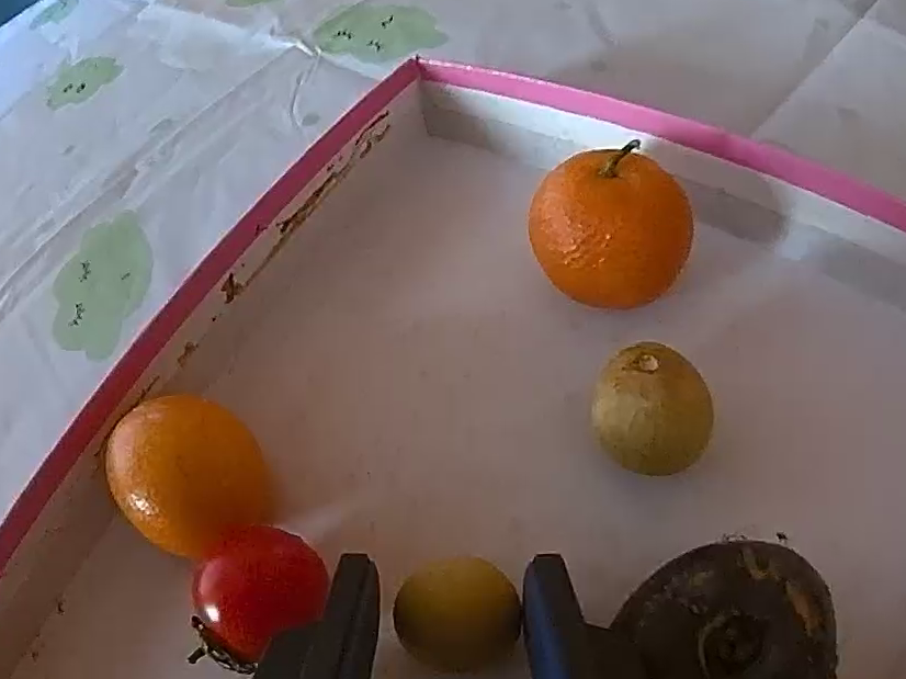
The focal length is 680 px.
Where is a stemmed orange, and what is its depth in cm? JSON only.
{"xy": [609, 226], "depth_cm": 14.4}
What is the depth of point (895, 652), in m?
0.115
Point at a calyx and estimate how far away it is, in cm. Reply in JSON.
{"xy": [219, 653], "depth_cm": 12.4}
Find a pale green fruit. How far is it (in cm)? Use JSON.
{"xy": [650, 410], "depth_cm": 13.1}
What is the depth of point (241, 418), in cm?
17.0
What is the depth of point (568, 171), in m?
0.151
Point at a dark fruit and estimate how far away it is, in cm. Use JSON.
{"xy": [734, 636], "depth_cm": 10.4}
